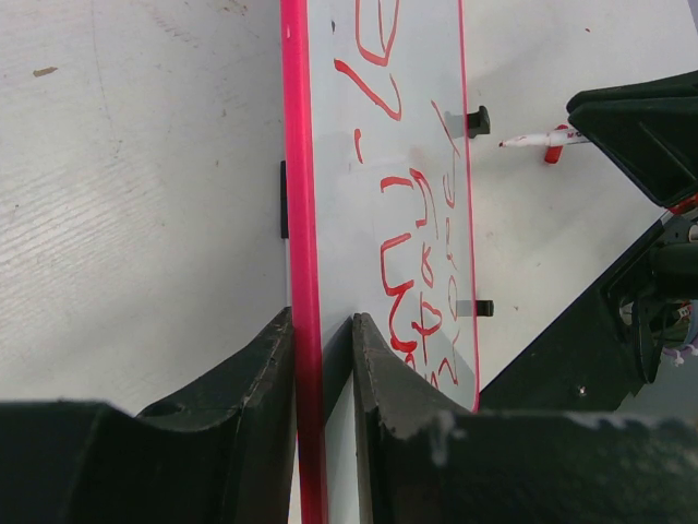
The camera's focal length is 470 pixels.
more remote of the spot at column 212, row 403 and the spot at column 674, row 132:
the spot at column 674, row 132
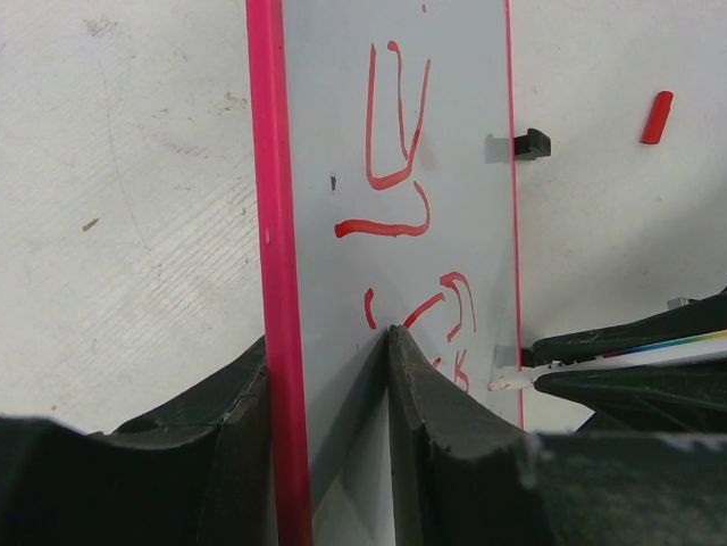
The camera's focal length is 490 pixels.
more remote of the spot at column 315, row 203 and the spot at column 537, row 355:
the spot at column 537, row 355
